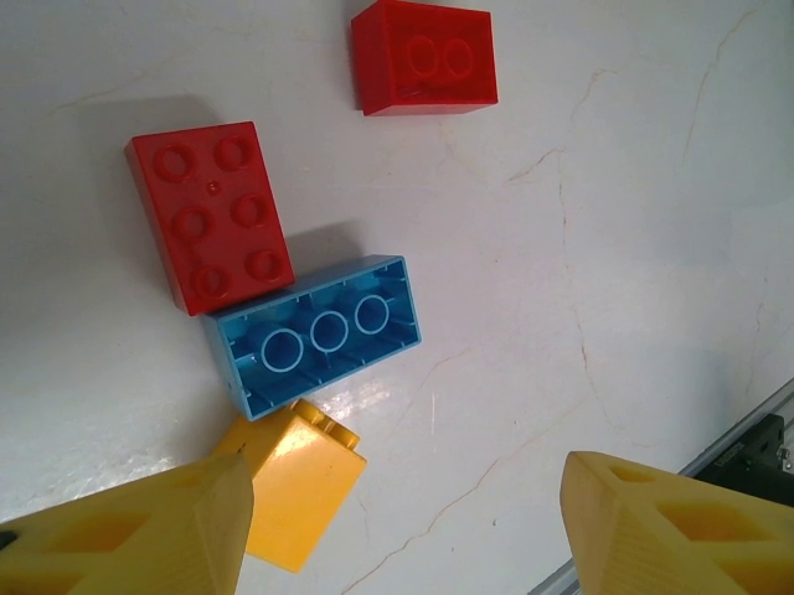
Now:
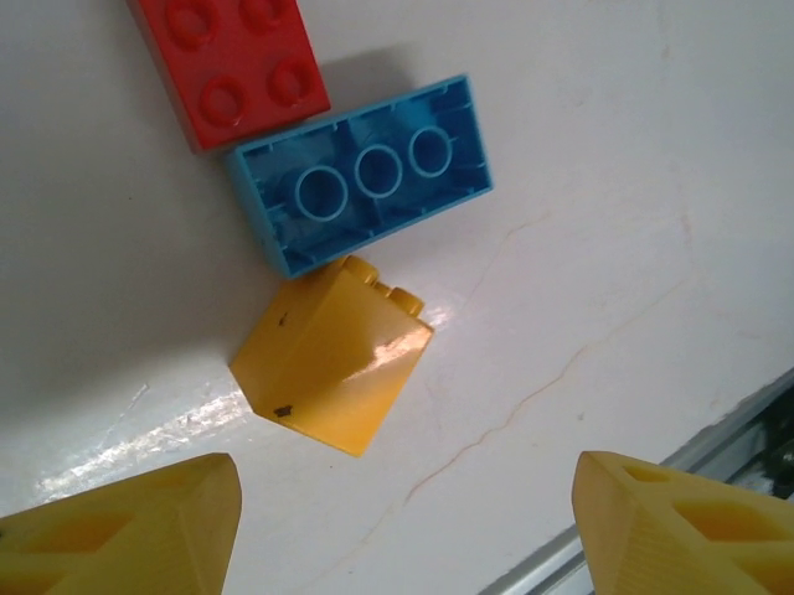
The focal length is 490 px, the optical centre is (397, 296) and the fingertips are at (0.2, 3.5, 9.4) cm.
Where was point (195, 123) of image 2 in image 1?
[185, 295]
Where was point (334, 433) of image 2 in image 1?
[277, 552]
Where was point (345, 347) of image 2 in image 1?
[292, 478]
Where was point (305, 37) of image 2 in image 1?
[280, 233]
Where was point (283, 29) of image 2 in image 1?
[263, 226]
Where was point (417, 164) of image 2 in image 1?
[360, 324]
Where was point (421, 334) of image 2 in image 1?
[356, 463]
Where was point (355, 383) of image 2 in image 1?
[298, 507]
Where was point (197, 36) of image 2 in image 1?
[196, 234]
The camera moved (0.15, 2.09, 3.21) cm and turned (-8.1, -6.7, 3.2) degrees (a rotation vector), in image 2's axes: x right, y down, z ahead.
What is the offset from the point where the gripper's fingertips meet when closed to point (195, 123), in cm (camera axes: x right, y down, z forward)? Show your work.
Match in image 1: (185, 295)
Lens distortion: small
With the camera's turn undone = (185, 295) rotated by (8.1, 6.7, -3.2) degrees = (247, 237)
Disparity in y = 237 - 123 = 114 px
Pixels from centre = 237 - 296 = -59 px
Depth = (focal length × move down - pixels from centre × move ahead) / disparity = (490 × 2.09 - (-59) × 3.21) / 114 = (1024.1 - (-189.39)) / 114 = 1213.49 / 114 = 10.6 cm
Right of the camera = (x - centre x) × depth / focal length = (195 - 397) × 10.6 / 490 = -4.4 cm
Down from the camera = (y - centre y) × depth / focal length = (123 - 296) × 10.6 / 490 = -3.7 cm
From the fingertips = (right, down, depth) - fingertips = (-4.4, -3.7, 10.6) - (0.2, 3.5, 9.4) = (-4.6, -7.2, 1.2) cm
Would the fingertips close on that exact spot? no
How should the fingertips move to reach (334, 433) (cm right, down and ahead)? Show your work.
Match in image 1: (277, 552)
Lens distortion: small
With the camera's turn undone = (277, 552) rotated by (8.1, 6.7, -3.2) degrees = (353, 470)
Disparity in y = 470 - 433 = 37 px
Pixels from centre = 470 - 296 = 174 px
Depth = (focal length × move down - pixels from centre × move ahead) / disparity = (490 × 2.09 - 174 × 3.21) / 37 = (1024.1 - 558.54) / 37 = 465.56 / 37 = 12.6 cm
Right of the camera = (x - centre x) × depth / focal length = (334 - 397) × 12.6 / 490 = -1.6 cm
Down from the camera = (y - centre y) × depth / focal length = (433 - 296) × 12.6 / 490 = 3.5 cm
From the fingertips = (right, down, depth) - fingertips = (-1.6, 3.5, 12.6) - (0.2, 3.5, 9.4) = (-1.8, 0.0, 3.2) cm
Would the fingertips close on that exact spot? no
